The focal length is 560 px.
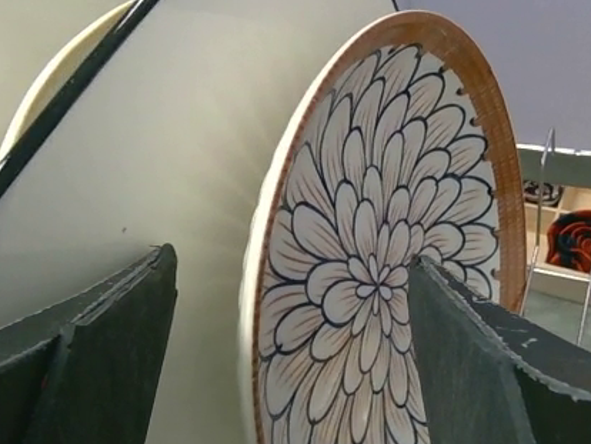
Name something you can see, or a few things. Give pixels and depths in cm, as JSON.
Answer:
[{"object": "brown-patterned plate", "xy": [380, 280], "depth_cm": 23.3}]

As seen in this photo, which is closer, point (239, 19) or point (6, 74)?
point (239, 19)

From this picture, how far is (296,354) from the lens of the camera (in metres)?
0.195

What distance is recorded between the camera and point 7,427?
2.81 inches

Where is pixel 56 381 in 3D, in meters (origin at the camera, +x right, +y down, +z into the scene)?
(-0.035, 0.023, 0.084)

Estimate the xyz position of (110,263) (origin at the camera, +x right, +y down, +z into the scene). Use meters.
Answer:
(-0.044, 0.010, 0.136)

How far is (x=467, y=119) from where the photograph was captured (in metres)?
0.255

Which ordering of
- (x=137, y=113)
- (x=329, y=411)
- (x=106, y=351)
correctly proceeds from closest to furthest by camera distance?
1. (x=106, y=351)
2. (x=137, y=113)
3. (x=329, y=411)

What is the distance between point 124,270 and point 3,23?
0.409ft

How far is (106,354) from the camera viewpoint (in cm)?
10.3

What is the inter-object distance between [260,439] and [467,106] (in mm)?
176

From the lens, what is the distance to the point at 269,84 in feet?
0.571

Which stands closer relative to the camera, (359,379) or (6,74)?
(6,74)

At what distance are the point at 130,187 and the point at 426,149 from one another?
14.7 cm

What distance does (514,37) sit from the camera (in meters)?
0.659

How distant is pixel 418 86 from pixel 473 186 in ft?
0.240

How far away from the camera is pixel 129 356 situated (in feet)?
0.378

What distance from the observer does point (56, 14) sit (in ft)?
0.692
